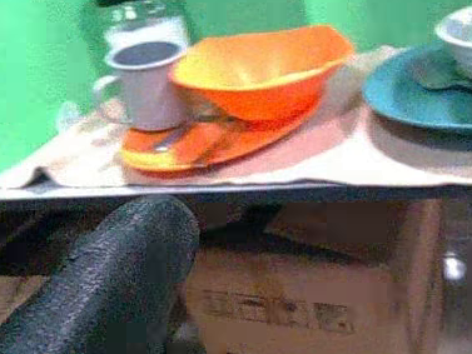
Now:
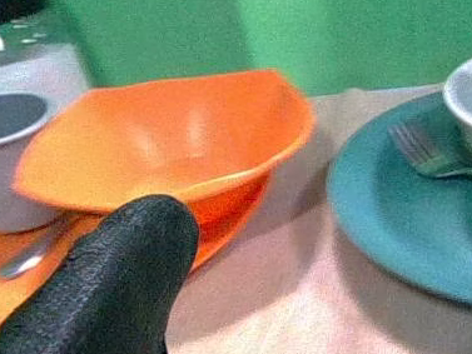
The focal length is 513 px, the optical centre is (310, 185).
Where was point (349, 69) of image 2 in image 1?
[381, 31]
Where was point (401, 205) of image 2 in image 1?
[410, 101]
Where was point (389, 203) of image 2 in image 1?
[403, 99]
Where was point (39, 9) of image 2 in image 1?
out of view
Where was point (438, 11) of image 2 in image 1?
out of view
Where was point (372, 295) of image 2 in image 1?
[389, 145]
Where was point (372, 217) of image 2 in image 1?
[390, 103]
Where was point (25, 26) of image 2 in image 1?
[151, 2]
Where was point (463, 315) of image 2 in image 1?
[442, 148]
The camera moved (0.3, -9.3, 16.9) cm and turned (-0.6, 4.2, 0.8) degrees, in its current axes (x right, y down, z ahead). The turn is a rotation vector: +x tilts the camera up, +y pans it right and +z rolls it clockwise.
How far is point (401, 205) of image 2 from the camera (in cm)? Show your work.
Match in image 1: (410, 101)
Lens distortion: small
Corrected for the turn = (410, 101) rotated by (0.6, -4.2, -0.8) degrees = (370, 95)
Shift in y = 95 - 205 = -110 px
Pixels from centre = 95 - 185 = -90 px
Depth = (focal length × move down - pixels from centre × move ahead) / shift = (513 × (-9.3) - (-90) × 16.9) / (-110) = (-4770.9 - (-1521)) / (-110) = -3249.9 / (-110) = 29.5 cm
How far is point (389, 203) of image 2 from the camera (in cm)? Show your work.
Match in image 1: (403, 99)
Lens distortion: small
Corrected for the turn = (403, 99) rotated by (0.6, -4.2, -0.8) degrees = (364, 93)
Shift in y = 93 - 203 = -110 px
Pixels from centre = 93 - 185 = -92 px
Depth = (focal length × move down - pixels from centre × move ahead) / shift = (513 × (-9.3) - (-92) × 16.9) / (-110) = (-4770.9 - (-1554.8)) / (-110) = -3216.1 / (-110) = 29.2 cm
